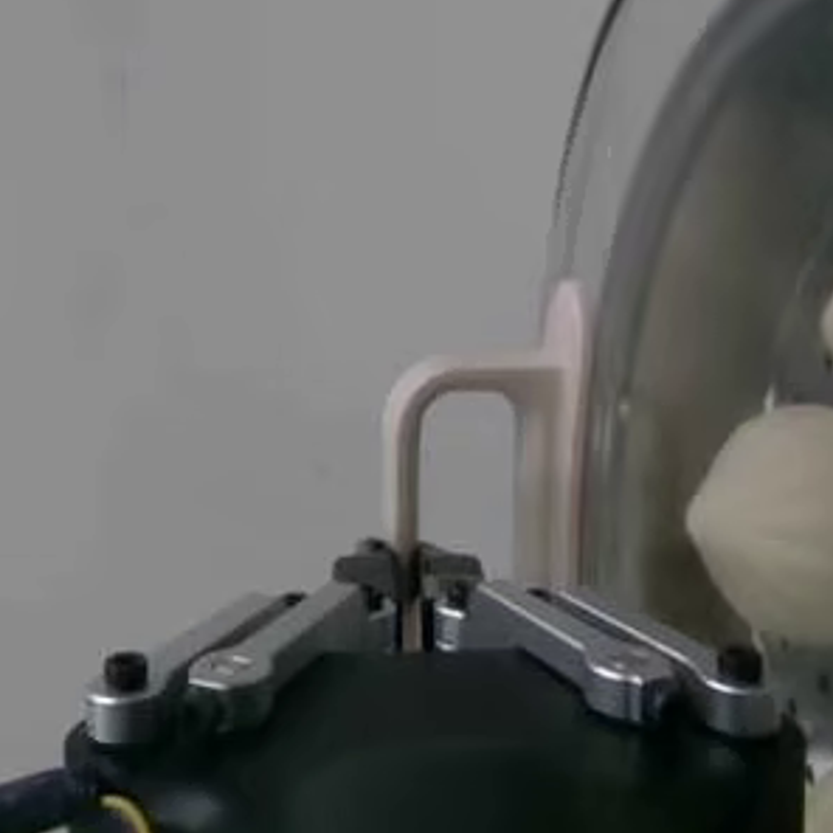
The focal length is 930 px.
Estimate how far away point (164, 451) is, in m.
0.57
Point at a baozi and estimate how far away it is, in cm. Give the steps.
Location: (792, 505)
Endpoints: (793, 406), (793, 637)
Size in the image = 637 - 406 = 231 px
Actual size ~ 7.1 cm
Distance = focal length * actual size / size in the image = 930 * 7.1 / 231 = 28.6 cm
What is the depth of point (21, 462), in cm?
56.9
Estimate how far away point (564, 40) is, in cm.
55.0
